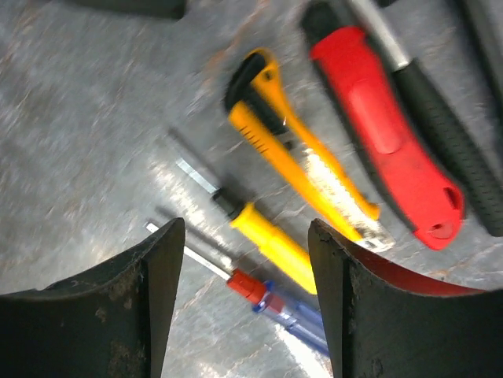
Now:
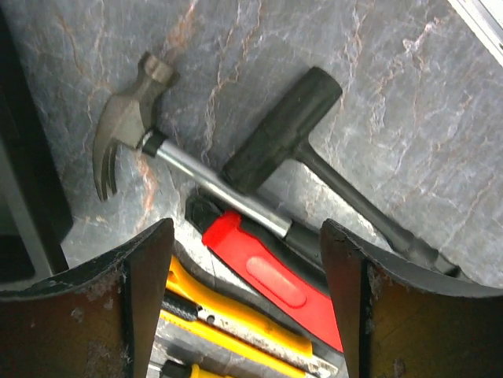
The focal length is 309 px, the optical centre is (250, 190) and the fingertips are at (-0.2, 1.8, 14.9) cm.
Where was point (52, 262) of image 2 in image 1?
out of view
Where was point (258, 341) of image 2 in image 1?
[326, 187]
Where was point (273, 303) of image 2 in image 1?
[363, 143]
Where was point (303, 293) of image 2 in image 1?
[400, 137]
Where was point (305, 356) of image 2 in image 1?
[369, 217]
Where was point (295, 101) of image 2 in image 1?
out of view
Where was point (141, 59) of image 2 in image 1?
out of view
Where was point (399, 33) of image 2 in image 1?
out of view
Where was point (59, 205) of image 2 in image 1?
out of view
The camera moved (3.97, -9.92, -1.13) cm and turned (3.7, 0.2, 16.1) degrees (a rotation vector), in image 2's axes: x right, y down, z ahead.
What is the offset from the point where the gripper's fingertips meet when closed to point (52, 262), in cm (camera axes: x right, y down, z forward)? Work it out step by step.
Match in image 1: out of view, so can't triangulate
Estimated depth ≈ 14.0 cm
Right of the camera = (x − centre x) × depth / focal length = (52 − 250) × 14.0 / 309 = -9.0 cm
Down from the camera = (y − centre y) × depth / focal length = (262 − 190) × 14.0 / 309 = 3.3 cm
From the fingertips = (right, down, depth) − fingertips = (-9.0, 3.3, 14.0) − (-0.2, 1.8, 14.9) = (-8.8, 1.5, -0.9) cm
Between the fingers? no
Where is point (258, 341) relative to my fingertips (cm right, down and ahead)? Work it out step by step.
Match in image 1: (326, 187)
Lens distortion: small
Without the rotation = (326, 187) rotated by (-3.7, -0.2, -16.1) degrees = (324, 186)
Parallax in y = 186 − 341 = -155 px
Pixels from centre = 186 − 190 = -4 px
Depth = (focal length × move down − pixels from centre × move ahead) / parallax = (309 × (-9.92) − (-4) × (-1.13)) / (-155) = (-3065.28 − 4.52) / (-155) = -3069.8 / (-155) = 19.8 cm
Right of the camera = (x − centre x) × depth / focal length = (258 − 250) × 19.8 / 309 = 0.5 cm
Down from the camera = (y − centre y) × depth / focal length = (341 − 190) × 19.8 / 309 = 9.7 cm
From the fingertips = (right, down, depth) − fingertips = (0.5, 9.7, 19.8) − (-0.2, 1.8, 14.9) = (0.7, 7.9, 4.9) cm
Between the fingers? no
